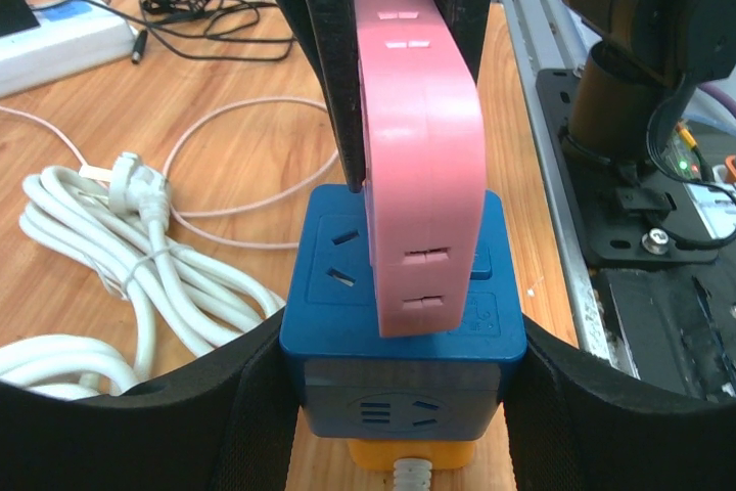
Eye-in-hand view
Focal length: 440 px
[request] Starting from the centre of the picture, which direction leads toward the white adaptor, left or right?
(A) left
(B) right
[reply] A
[request] If a cloth were dragged sideways across the view toward the left, which would be the final one it met, the pink adapter or the white adaptor?
(A) the white adaptor
(B) the pink adapter
[reply] A
[request] If a waterline drawn on the image rose steadily from its bottom edge, which of the white adaptor or the pink adapter would it reach last?
(A) the white adaptor
(B) the pink adapter
[reply] A
